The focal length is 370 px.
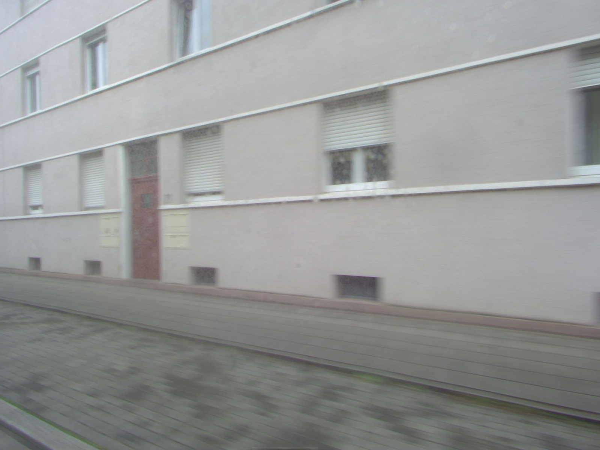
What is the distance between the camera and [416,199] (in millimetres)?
5451

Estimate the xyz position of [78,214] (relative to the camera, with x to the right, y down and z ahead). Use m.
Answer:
(-6.10, -0.28, 9.92)

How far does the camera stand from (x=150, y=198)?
959 centimetres

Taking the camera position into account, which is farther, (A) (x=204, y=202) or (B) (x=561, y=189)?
(A) (x=204, y=202)

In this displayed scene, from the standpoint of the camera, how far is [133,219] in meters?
9.00

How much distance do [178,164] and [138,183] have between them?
166 cm

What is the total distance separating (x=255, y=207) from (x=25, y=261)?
9219mm

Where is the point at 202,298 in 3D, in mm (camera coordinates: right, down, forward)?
(-1931, 1398, 7222)

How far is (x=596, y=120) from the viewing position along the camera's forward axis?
4.96 m

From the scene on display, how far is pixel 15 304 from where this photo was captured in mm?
7245

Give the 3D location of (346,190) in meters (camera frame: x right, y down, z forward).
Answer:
(0.77, -0.56, 6.20)

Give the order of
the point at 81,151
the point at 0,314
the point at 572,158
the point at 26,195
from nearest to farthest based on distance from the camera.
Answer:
the point at 572,158 → the point at 0,314 → the point at 81,151 → the point at 26,195

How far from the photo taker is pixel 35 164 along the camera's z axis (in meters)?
11.4

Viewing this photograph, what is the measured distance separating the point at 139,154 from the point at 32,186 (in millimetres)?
4947

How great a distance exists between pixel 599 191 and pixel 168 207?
736cm

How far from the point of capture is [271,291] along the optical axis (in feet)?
21.9

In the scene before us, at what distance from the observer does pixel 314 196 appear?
6.26 meters

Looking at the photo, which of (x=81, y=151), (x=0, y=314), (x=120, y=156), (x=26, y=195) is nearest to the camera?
(x=0, y=314)

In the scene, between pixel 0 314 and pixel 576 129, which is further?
pixel 0 314

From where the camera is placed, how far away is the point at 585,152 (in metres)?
5.02

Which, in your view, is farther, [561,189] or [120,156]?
[120,156]

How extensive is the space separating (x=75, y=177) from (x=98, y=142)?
139cm

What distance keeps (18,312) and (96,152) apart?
15.6 feet
